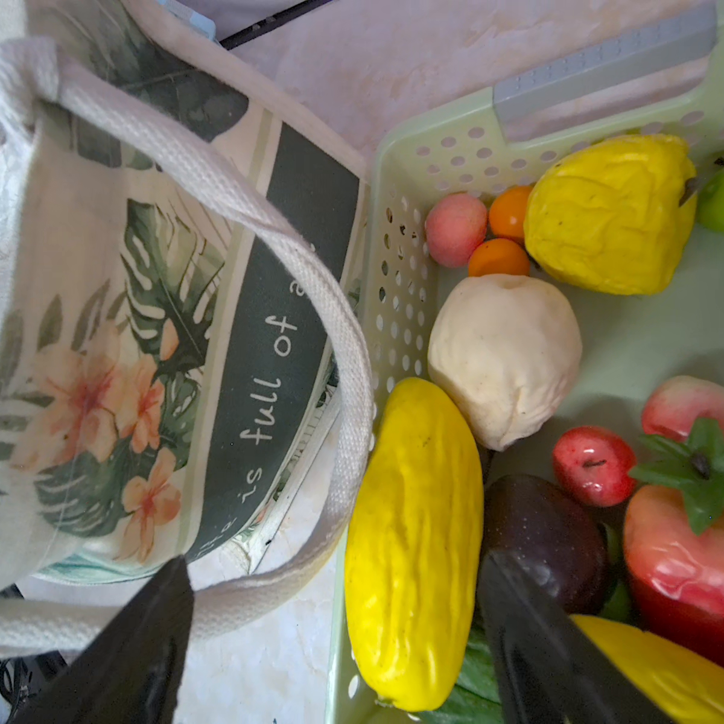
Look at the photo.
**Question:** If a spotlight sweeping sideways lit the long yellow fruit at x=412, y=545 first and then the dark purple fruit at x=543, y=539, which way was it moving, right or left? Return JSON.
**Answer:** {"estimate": "right"}

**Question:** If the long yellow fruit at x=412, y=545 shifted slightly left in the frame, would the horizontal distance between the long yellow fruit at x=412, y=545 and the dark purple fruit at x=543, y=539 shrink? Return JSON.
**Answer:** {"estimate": "no"}

